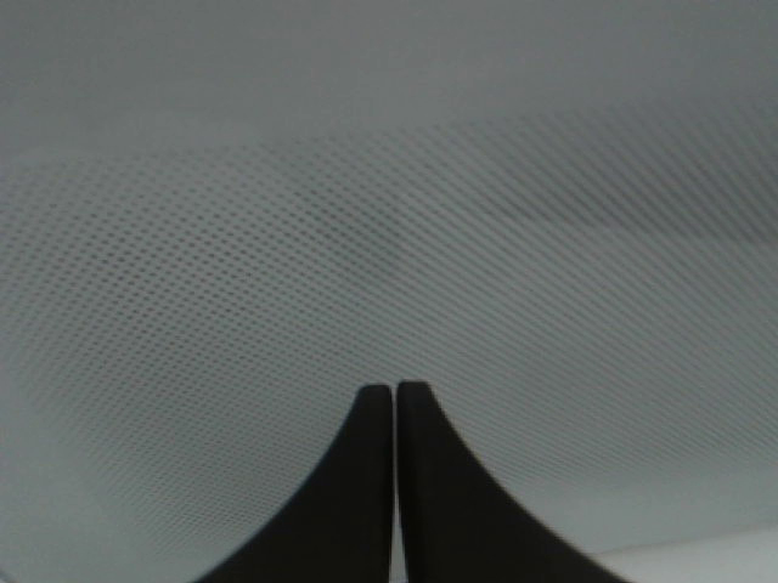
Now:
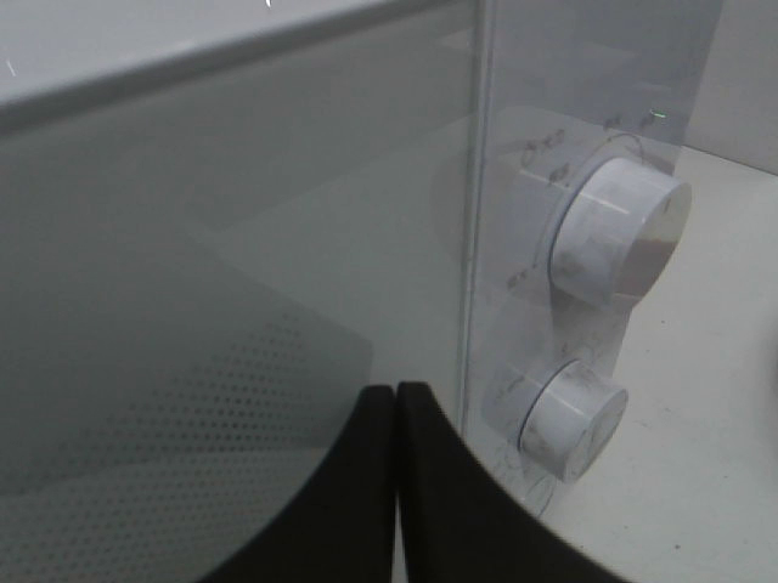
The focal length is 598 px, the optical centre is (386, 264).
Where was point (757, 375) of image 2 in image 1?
out of view
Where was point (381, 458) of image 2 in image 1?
on the gripper
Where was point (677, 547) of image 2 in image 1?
out of view
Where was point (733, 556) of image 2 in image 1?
out of view
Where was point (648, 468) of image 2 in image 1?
out of view
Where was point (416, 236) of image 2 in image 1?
out of view
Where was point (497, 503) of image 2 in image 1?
on the gripper
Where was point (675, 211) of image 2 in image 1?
out of view
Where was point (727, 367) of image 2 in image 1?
out of view
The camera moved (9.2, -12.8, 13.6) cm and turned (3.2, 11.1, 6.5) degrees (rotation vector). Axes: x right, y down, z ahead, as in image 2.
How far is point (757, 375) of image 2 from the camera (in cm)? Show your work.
Match in image 1: out of view, so can't triangulate
Depth by eye ≈ 38.8 cm
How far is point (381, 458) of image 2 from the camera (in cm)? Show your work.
Match in image 1: it moves with the camera, so can't triangulate
Depth by eye ≈ 8.9 cm
